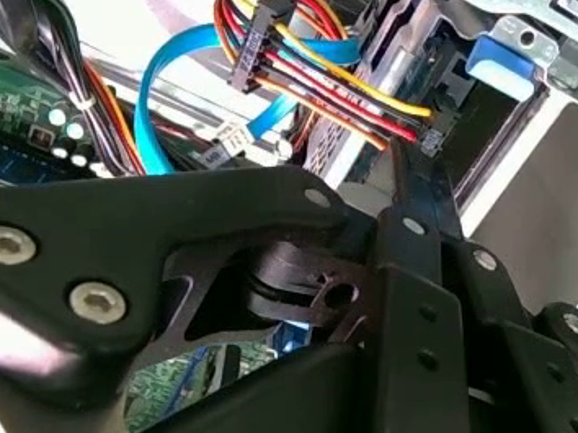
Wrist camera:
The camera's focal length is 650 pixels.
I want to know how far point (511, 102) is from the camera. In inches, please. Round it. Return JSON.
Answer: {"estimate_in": 6}
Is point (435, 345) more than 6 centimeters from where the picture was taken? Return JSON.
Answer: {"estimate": true}
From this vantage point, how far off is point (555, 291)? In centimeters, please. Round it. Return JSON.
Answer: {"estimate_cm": 22}
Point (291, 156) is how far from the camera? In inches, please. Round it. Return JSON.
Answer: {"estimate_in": 10}
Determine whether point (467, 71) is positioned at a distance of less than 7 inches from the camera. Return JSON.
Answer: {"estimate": true}
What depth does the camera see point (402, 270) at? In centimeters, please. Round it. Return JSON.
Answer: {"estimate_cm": 10}
